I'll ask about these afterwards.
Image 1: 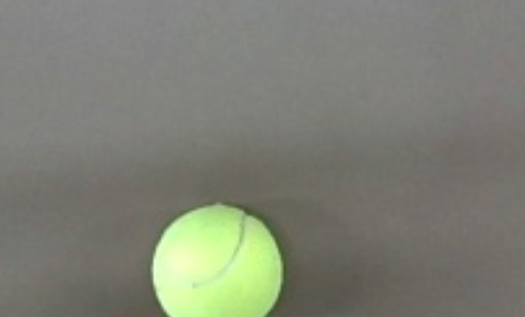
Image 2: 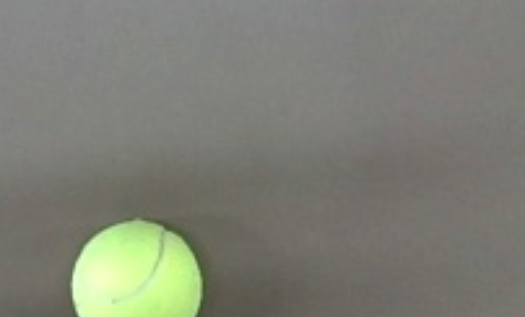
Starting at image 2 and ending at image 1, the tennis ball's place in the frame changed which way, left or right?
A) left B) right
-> B) right
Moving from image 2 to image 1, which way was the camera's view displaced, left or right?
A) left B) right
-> A) left
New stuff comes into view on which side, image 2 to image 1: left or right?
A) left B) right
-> A) left
